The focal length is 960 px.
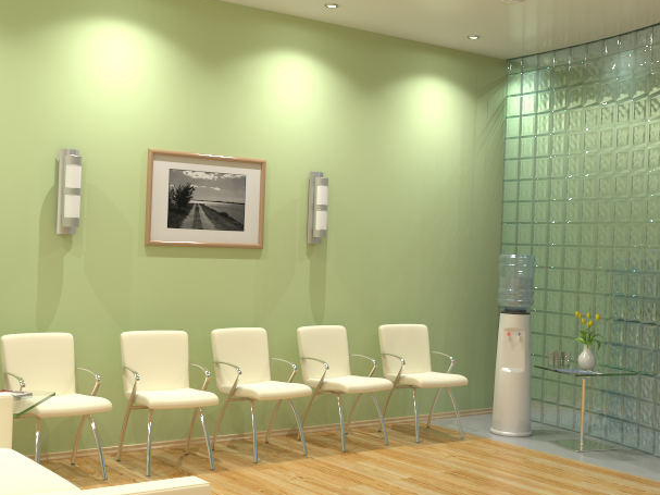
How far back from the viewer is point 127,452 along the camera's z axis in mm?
6917

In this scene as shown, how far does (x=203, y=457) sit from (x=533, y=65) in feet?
15.2

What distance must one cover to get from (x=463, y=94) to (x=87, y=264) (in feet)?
12.7

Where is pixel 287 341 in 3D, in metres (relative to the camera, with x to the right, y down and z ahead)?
(-0.34, 0.75, 7.73)

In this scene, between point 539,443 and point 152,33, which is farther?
point 539,443

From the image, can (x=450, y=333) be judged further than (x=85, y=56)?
Yes

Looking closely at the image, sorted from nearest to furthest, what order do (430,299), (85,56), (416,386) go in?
(85,56)
(416,386)
(430,299)

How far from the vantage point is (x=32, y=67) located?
647cm

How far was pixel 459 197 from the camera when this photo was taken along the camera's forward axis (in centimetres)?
880

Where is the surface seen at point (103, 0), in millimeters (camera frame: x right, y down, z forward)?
(-1580, -1725, 6754)

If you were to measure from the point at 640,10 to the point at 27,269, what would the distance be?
188 inches

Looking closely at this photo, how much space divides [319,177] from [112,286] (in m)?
1.89

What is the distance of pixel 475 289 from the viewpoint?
352 inches

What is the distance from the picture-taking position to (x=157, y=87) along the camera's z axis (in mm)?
7006

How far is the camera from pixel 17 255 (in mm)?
6445

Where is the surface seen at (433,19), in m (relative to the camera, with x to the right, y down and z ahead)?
(0.82, -1.81, 7.62)

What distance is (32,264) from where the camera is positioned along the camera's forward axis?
6.50 metres

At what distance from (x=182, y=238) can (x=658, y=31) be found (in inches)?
158

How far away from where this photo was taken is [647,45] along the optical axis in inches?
299

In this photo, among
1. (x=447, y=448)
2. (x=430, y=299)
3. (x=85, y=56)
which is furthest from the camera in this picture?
(x=430, y=299)

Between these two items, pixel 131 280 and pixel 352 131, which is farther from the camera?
pixel 352 131

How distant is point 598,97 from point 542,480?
3.40 metres

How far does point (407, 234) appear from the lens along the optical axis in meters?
8.44
